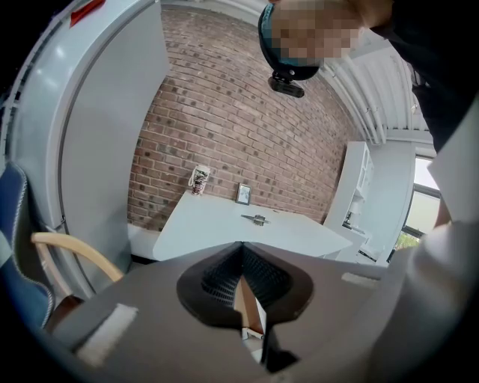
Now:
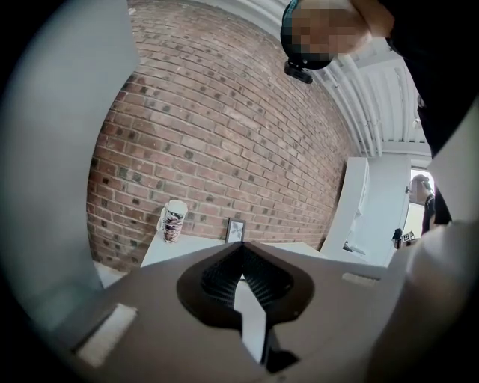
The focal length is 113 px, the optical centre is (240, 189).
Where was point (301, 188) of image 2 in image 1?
[299, 165]
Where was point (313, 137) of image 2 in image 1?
[310, 122]
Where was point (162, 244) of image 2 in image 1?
[190, 196]
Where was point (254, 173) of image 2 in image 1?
[257, 150]
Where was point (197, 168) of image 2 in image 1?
[216, 145]
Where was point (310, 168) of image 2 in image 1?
[308, 148]
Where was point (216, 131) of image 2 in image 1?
[229, 118]
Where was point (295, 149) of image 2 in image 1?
[292, 132]
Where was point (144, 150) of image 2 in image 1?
[178, 132]
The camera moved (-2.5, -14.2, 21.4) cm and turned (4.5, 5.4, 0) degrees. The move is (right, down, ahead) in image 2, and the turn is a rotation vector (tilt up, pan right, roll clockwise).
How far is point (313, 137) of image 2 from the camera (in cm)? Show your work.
Match in image 1: (310, 122)
Lens distortion: too large to triangulate
Estimated depth ≈ 82.2 cm
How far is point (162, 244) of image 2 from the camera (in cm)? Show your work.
Match in image 1: (190, 196)
Lens distortion: too large to triangulate
Estimated depth ≈ 39.1 cm
